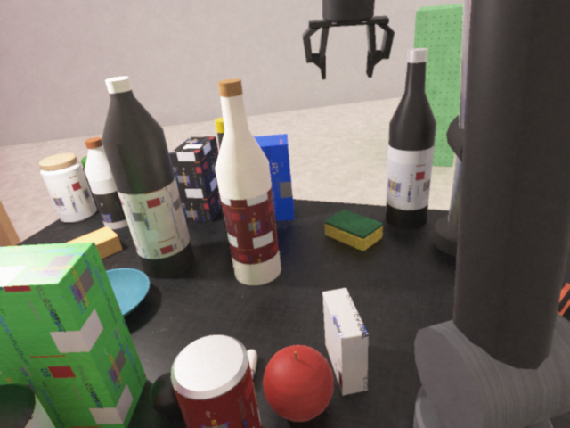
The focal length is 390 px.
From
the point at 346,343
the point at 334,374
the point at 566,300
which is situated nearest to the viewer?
the point at 346,343

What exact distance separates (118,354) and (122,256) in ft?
1.121

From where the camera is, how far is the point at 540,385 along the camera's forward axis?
0.913 ft

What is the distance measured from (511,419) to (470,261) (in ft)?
0.387

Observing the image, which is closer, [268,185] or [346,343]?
[346,343]

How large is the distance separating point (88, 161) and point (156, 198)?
268 millimetres

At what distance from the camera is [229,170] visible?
519 millimetres

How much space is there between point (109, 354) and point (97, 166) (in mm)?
470

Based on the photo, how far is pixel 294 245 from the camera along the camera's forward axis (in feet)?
2.280

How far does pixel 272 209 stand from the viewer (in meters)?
0.575

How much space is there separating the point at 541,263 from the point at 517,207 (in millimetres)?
43

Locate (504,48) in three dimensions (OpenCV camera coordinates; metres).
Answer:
(0.119, -0.090, 0.211)

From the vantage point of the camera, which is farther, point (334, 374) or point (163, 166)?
point (163, 166)

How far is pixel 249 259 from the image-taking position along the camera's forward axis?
0.583 meters

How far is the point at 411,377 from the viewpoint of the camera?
1.433 ft

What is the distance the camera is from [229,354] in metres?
0.333

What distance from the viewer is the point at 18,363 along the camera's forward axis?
0.365 meters

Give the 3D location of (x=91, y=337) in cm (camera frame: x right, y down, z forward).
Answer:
(-17.9, 11.4, 35.9)

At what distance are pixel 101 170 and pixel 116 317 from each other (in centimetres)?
43.5

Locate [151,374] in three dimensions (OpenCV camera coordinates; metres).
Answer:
(-0.163, 0.195, 0.473)

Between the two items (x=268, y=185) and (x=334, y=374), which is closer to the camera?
(x=334, y=374)

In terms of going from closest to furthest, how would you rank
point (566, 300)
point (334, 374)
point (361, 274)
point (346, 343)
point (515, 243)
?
point (515, 243) < point (346, 343) < point (334, 374) < point (566, 300) < point (361, 274)

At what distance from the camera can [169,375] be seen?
41.7cm
